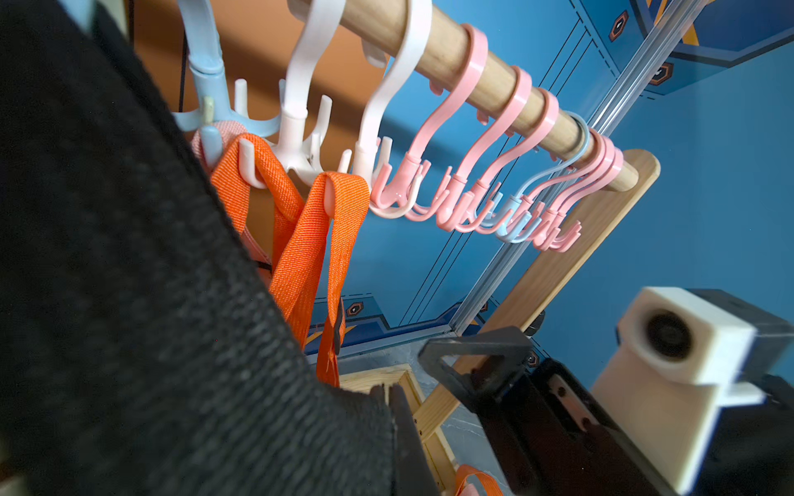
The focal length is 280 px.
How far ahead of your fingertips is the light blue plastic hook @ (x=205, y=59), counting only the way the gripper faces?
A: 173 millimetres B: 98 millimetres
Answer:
B
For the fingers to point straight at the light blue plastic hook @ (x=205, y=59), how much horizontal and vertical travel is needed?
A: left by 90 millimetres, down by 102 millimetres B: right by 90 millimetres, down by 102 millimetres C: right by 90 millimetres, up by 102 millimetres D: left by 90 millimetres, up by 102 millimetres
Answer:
D
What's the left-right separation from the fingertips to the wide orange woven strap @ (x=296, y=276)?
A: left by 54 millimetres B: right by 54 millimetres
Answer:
A
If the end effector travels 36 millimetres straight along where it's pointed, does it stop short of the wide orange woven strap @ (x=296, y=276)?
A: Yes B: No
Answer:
A
